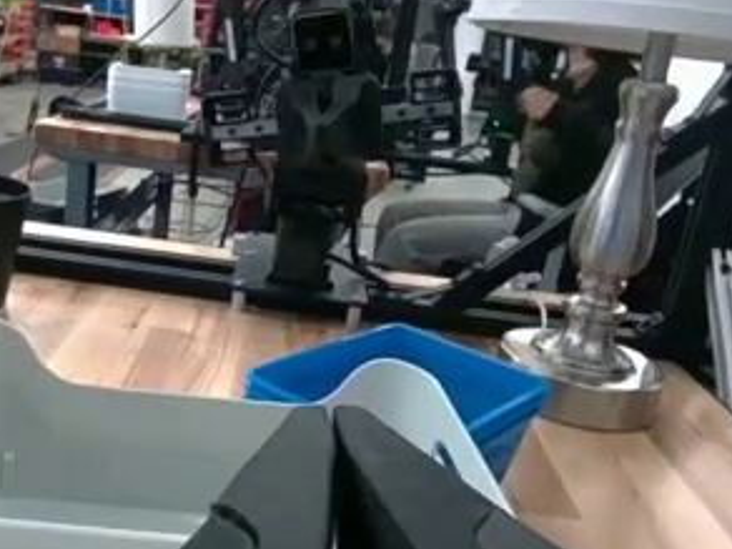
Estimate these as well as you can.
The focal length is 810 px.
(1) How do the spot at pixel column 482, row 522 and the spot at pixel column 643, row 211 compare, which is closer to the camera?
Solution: spot at pixel column 482, row 522
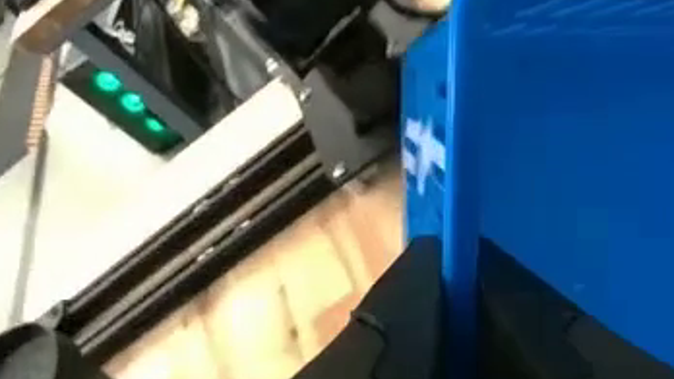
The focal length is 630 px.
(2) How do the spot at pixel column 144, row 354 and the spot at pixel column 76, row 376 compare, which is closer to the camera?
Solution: spot at pixel column 76, row 376
